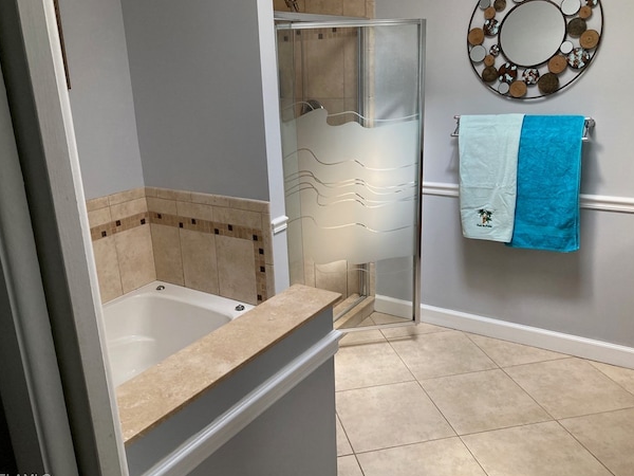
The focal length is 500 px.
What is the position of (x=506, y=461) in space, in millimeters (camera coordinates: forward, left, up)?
(1968, -743, -876)

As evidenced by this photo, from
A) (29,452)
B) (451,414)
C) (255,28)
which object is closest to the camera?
(29,452)

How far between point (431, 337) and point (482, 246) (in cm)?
60

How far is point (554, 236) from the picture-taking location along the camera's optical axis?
7.88 feet

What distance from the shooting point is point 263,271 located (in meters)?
2.17

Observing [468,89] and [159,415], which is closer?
[159,415]

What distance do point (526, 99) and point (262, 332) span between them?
1.96m

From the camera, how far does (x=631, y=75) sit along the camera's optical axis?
2.17 meters

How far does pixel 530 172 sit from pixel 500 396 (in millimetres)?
1062

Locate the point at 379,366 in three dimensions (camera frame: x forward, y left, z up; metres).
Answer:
(2.64, -0.33, -0.68)

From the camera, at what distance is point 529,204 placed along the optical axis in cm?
244

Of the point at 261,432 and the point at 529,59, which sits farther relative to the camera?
the point at 529,59

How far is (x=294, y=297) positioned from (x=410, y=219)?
5.32 feet

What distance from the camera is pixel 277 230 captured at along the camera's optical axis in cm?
212

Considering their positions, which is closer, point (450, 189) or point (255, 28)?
point (255, 28)

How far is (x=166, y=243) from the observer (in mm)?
2433

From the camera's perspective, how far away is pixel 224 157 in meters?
2.12

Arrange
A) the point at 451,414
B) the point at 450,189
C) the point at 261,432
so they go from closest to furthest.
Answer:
the point at 261,432 < the point at 451,414 < the point at 450,189

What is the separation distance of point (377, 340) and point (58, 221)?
8.47ft

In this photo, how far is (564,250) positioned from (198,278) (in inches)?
69.2

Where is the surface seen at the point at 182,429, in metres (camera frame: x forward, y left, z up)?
(0.86, 0.23, -0.33)

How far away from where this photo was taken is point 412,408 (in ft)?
7.54

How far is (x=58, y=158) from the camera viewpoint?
1.51ft
